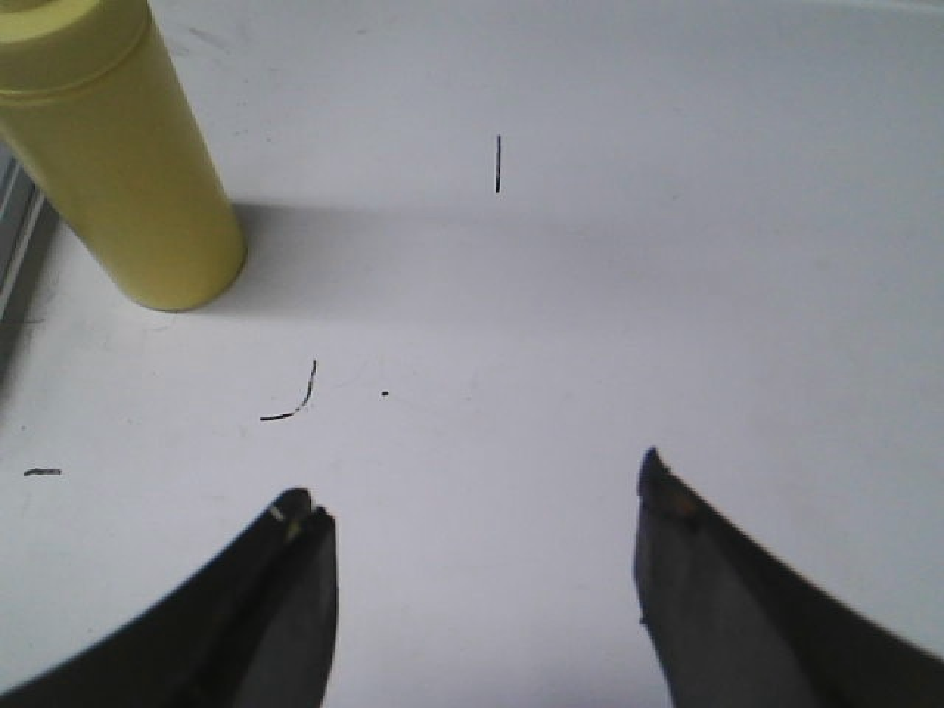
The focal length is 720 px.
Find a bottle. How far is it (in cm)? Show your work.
Pixel: (124, 155)
Edge pixels: (35, 179), (193, 115)
Apparent size = sqrt((193 - 35)**2 + (179 - 115)**2) = 170 px
True size ~ 5.9 cm
Distance from the camera = focal length * true size / apparent size = 720 * 5.9 / 170 = 25.0 cm
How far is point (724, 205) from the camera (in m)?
0.397
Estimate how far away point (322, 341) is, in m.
0.348
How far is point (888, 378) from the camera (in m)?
0.357
